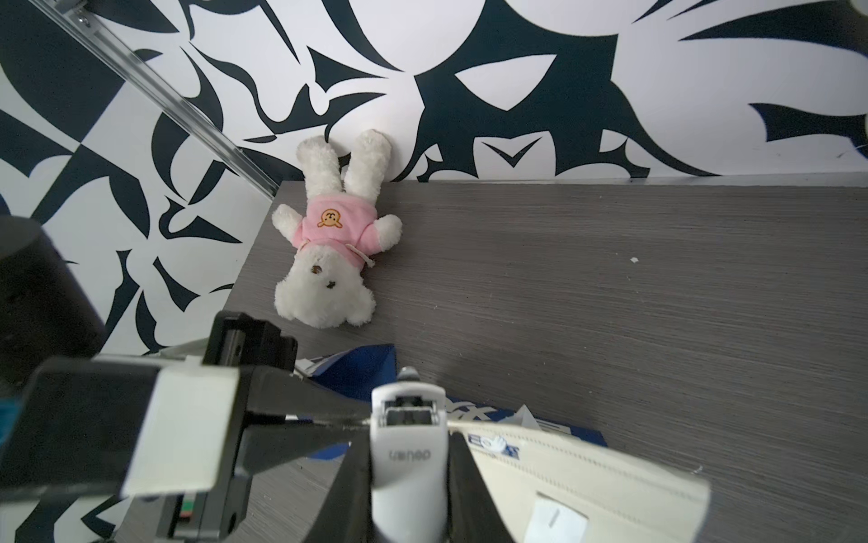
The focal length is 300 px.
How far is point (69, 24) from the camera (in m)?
0.453
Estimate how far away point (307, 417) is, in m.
0.171
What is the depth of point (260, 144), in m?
0.634
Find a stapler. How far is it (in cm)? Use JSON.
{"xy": [408, 436], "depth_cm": 8.0}
